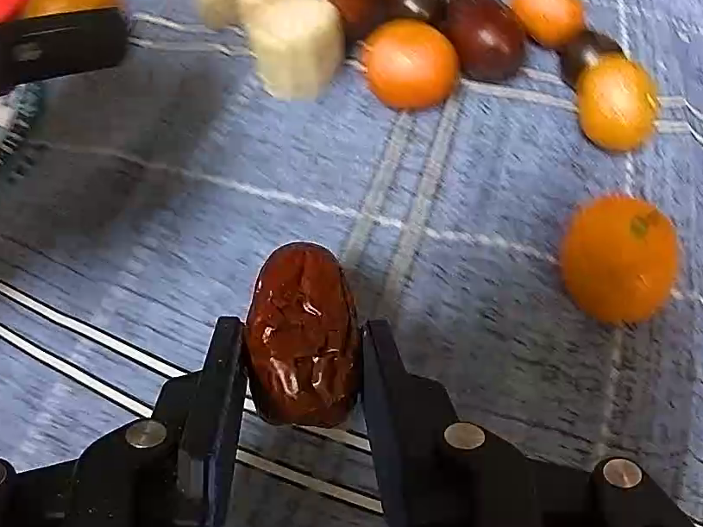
- If the robot picked up the lone orange at pixel 620,259, which horizontal direction would it need to carry it to reach the wrinkled red date?
= left
- With the wrinkled red date as the reference, is the lone orange at pixel 620,259 down or up on screen?
= up
- The gripper's maximum opening is 60 mm. Is the wrinkled red date too wide to go between the fingers? (Y/N)
= N
